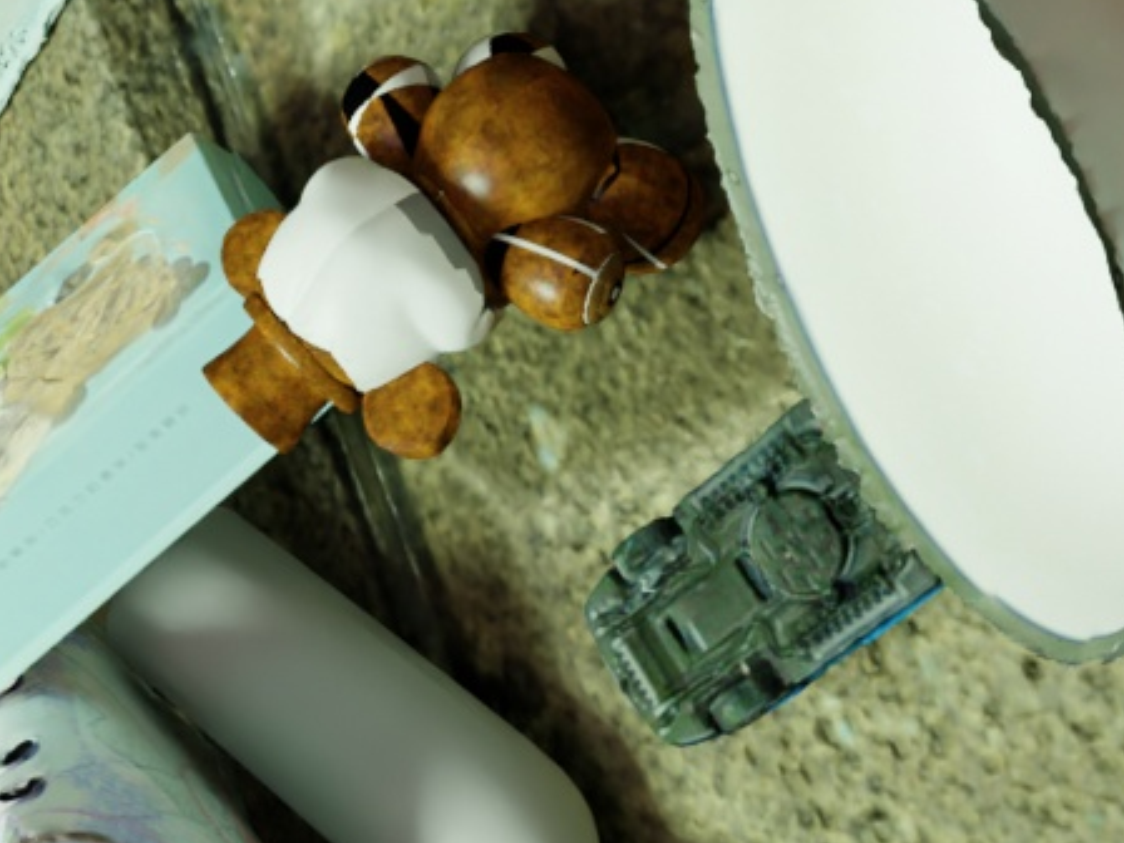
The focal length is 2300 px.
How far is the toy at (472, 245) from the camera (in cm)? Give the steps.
Edges: (584, 80), (269, 445)
True size ≈ 11.1 cm
Apparent size = √((584 − 269)² + (445 − 80)²) = 482 px
Distance from the camera = focal length × true size / apparent size = 2300 × 11.1 / 482 = 53.0 cm
